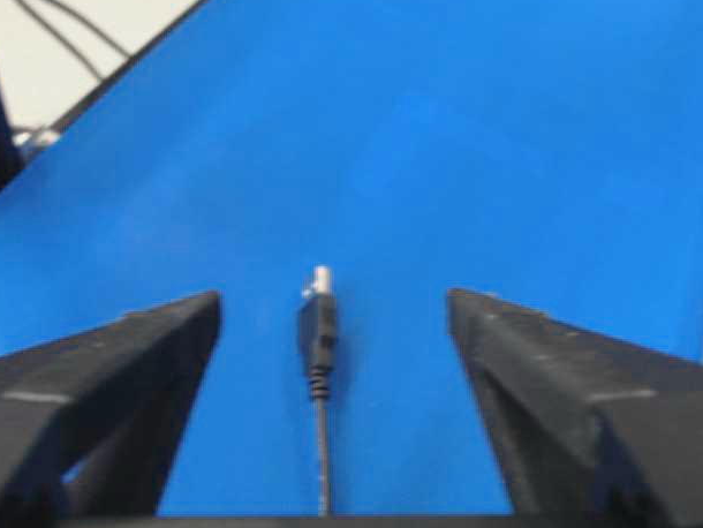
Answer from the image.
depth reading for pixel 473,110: 0.353 m
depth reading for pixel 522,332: 0.113 m
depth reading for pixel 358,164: 0.321 m
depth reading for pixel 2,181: 0.280 m
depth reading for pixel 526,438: 0.119 m
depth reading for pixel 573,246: 0.312 m
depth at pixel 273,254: 0.285 m
